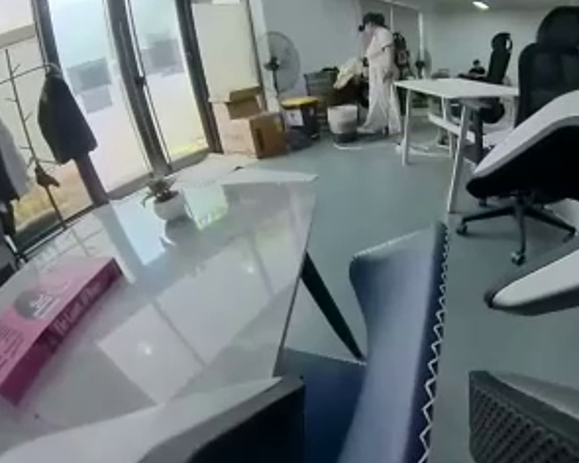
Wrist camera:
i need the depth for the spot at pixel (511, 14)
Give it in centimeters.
407.6

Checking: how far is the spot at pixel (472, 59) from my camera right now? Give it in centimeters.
507.8

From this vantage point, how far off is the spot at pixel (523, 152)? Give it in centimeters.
13.0

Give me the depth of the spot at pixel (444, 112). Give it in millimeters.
2022

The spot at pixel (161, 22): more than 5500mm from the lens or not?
No.

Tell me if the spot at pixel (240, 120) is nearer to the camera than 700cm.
Yes.

